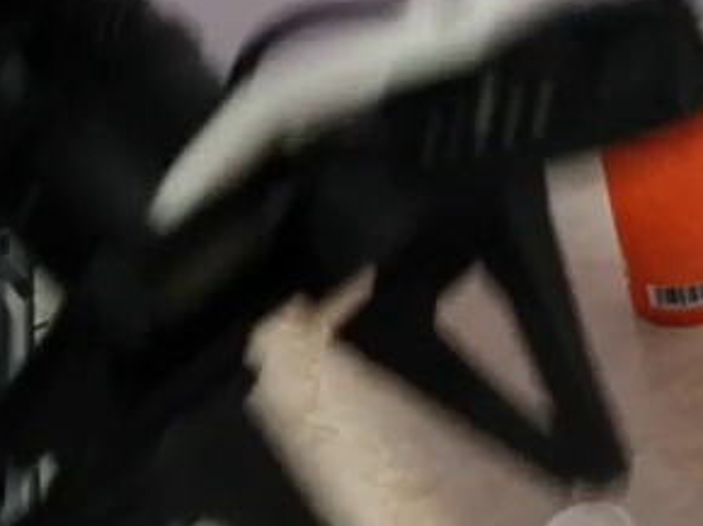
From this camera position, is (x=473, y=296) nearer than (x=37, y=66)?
No

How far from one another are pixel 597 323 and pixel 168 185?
1.066 ft

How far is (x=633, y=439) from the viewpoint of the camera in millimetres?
434

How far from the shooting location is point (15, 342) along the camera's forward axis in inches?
25.41

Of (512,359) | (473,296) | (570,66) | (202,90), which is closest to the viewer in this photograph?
(570,66)

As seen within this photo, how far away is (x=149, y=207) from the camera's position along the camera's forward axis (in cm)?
22.4

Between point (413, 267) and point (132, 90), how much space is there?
0.278ft

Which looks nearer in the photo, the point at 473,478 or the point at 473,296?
the point at 473,478

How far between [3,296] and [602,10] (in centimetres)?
57.8

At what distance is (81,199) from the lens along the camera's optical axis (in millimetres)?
227

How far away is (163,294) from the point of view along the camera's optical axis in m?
0.20

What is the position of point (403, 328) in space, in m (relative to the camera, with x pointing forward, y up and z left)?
(0.294, -0.016, -0.012)

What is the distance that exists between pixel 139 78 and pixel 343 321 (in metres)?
0.09

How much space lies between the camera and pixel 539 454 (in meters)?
0.28

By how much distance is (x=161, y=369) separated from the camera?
21.5cm

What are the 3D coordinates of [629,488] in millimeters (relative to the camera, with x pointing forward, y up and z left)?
(411, -77, -94)

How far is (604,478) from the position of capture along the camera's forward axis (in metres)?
0.28

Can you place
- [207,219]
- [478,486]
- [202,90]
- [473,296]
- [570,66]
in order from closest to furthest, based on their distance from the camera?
1. [570,66]
2. [207,219]
3. [202,90]
4. [478,486]
5. [473,296]

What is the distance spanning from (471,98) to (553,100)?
13mm

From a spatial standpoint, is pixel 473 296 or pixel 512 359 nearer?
pixel 512 359

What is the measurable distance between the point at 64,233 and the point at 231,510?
0.231 ft

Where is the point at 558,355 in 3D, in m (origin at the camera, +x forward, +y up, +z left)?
(0.270, -0.020, -0.046)

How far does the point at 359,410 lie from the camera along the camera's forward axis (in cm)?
50.4
